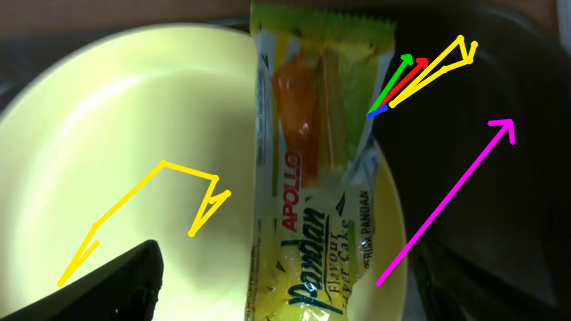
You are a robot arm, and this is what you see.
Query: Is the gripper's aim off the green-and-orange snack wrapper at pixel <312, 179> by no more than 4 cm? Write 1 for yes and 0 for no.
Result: 1
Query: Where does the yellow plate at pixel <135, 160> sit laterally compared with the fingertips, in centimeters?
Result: 7.2 cm to the left.
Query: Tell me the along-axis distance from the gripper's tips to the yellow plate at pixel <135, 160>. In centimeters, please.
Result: I'd say 5.5 cm.
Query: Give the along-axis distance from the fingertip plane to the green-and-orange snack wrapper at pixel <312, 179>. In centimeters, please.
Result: 2.3 cm more.
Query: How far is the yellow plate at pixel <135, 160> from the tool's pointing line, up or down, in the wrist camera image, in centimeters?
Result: About 1.2 cm up.
